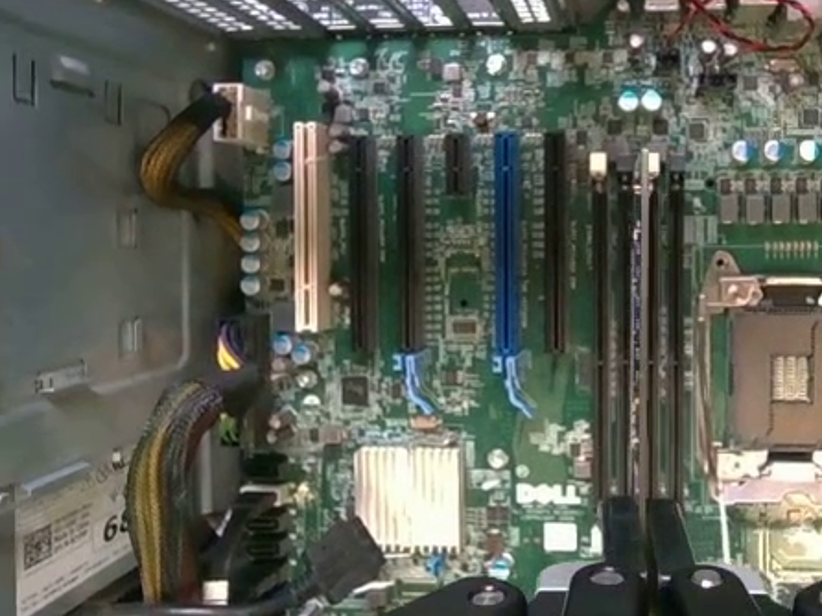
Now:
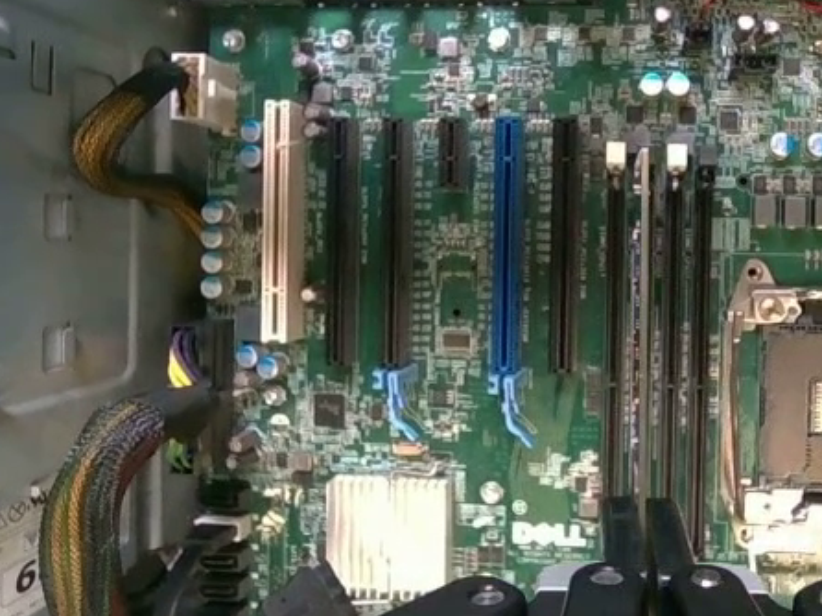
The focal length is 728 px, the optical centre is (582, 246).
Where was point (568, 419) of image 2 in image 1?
[563, 393]
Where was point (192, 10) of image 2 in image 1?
[227, 43]
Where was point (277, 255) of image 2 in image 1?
[307, 256]
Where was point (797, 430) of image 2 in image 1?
[761, 398]
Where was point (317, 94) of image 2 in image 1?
[339, 116]
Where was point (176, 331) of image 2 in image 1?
[223, 323]
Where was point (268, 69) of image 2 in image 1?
[295, 94]
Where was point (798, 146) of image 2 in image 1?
[757, 152]
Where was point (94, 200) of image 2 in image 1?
[155, 212]
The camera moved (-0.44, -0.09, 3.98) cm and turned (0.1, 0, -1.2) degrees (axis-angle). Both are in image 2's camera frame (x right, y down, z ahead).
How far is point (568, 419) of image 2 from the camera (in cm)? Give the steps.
In image 1: (563, 393)
Lens distortion: small
Corrected for the turn = (563, 393) rotated by (-0.1, 0, 1.2) degrees = (560, 394)
Disparity in y = 394 - 419 = -25 px
Pixels from centre = 394 - 246 = 148 px
Depth = (focal length * move down - pixels from centre * move ahead) / disparity = (728 * (-0.09) - 148 * 3.98) / (-25) = (-65.52 - 589.04) / (-25) = -654.56 / (-25) = 26.2 cm
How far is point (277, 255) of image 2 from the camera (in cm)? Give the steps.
In image 1: (307, 256)
Lens distortion: small
Corrected for the turn = (307, 256) rotated by (-0.1, 0, 1.2) degrees = (307, 252)
Disparity in x = 307 - 277 = 30 px
Pixels from centre = 307 - 582 = -275 px
Depth = (focal length * move right - pixels from centre * move ahead) / disparity = (728 * (-0.44) - (-275) * 3.98) / 30 = (-320.32 - (-1094.5)) / 30 = 774.18 / 30 = 25.8 cm
